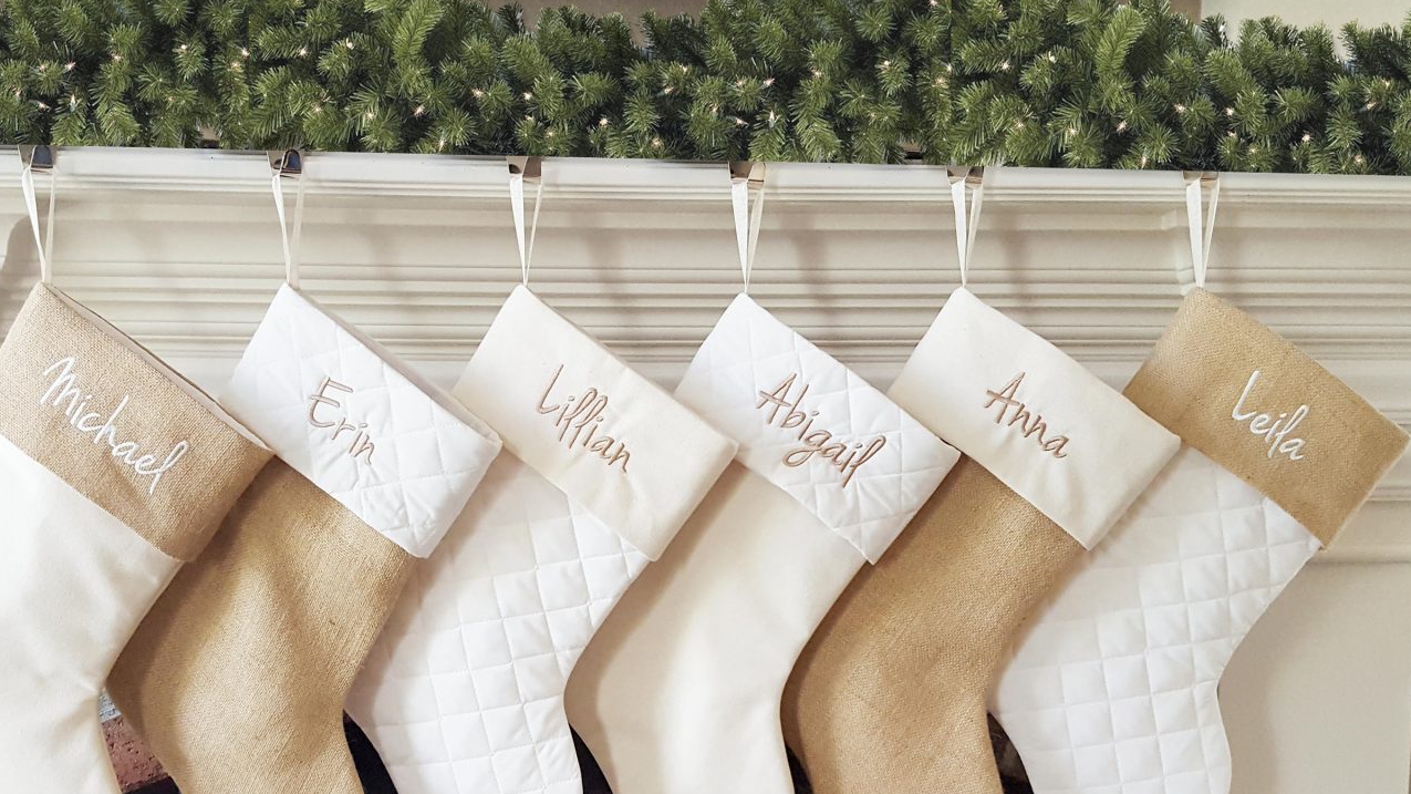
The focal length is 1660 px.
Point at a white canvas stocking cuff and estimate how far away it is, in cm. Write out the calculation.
Location: (1030, 416)
Edges: (924, 338), (1137, 494)
Span in pixels = √((1137 − 924)² + (494 − 338)²) = 264 px
Physical span ≈ 19.6 cm
Distance = focal length × physical span ÷ span in pixels = 1660 × 19.6 ÷ 264 = 123.2 cm
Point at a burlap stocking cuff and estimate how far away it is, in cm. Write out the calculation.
Location: (116, 423)
Edges: (3, 341), (227, 512)
Span in pixels = √((227 − 3)² + (512 − 341)²) = 282 px
Physical span ≈ 19.2 cm
Distance = focal length × physical span ÷ span in pixels = 1660 × 19.2 ÷ 282 = 113.0 cm
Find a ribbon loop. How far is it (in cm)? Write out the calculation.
Location: (298, 210)
Edges: (289, 152), (293, 287)
Span in pixels = √((293 − 289)² + (287 − 152)²) = 135 px
Physical span ≈ 9.5 cm
Distance = focal length × physical span ÷ span in pixels = 1660 × 9.5 ÷ 135 = 116.8 cm
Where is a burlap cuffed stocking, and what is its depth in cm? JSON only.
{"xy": [299, 606], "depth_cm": 120.5}
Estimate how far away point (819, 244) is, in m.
1.290
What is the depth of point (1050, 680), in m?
1.324
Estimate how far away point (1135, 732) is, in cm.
132.0
